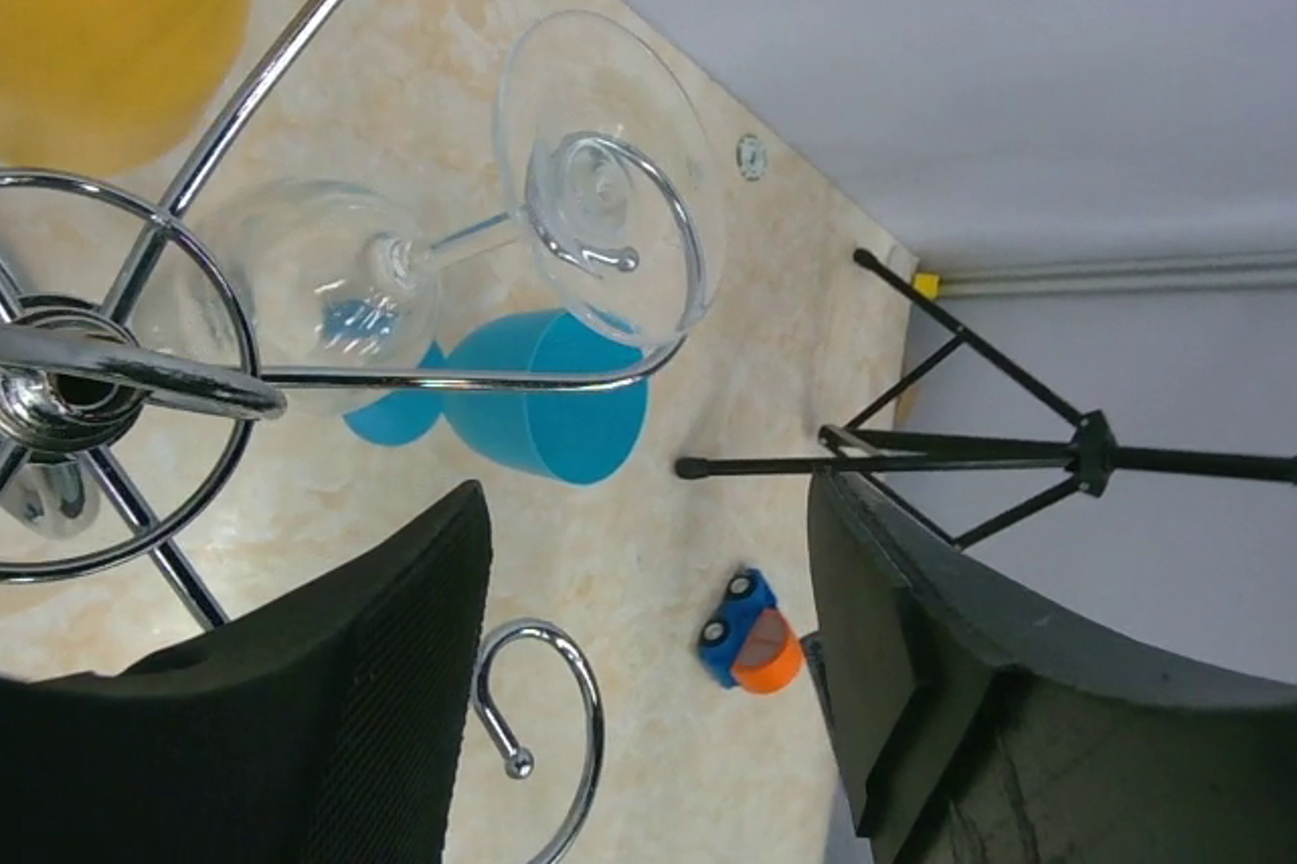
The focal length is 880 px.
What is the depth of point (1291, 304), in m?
0.82
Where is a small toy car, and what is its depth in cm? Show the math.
Position in the image: (749, 646)
Opposite edges: (722, 598), (770, 690)
Size in the image = √((770 − 722)² + (690 − 598)²) = 104 px
Physical size ≈ 8.5 cm
Distance = focal length × physical size / size in the image = 880 × 8.5 / 104 = 71.9 cm
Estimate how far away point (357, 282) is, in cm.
49.9
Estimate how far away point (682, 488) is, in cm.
72.1
